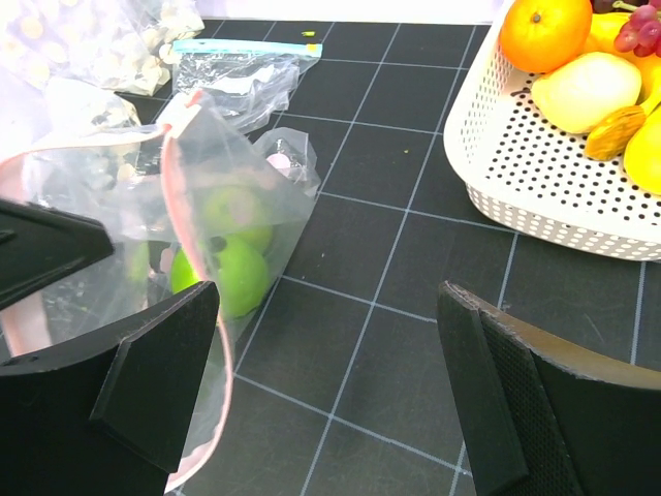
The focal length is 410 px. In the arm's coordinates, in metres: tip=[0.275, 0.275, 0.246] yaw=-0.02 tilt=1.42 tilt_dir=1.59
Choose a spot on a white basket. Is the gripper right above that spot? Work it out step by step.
White basket: pixel (527, 173)
Spot straight below the gripper: (400, 404)
Offset right in the image: about 0.148 m
Offset up in the image: about 0.216 m
Image right, in the arm's axes = (cos(yaw), sin(yaw)) = (cos(-0.02), sin(-0.02)) = (1.000, -0.020)
Image up, in the arm's axes = (-sin(yaw), cos(yaw)) = (0.020, 1.000)
Move = offset right * image right + offset up * image up = 0.148 * (1.000, -0.020) + 0.216 * (0.020, 1.000) = (0.152, 0.213) m
Target = tip + move = (0.275, 0.275) + (0.152, 0.213) = (0.427, 0.488) m
Length of the move = sqrt(0.152^2 + 0.213^2) = 0.262 m
Lined up (within 0.02 m)? 0.262 >= 0.02, so no
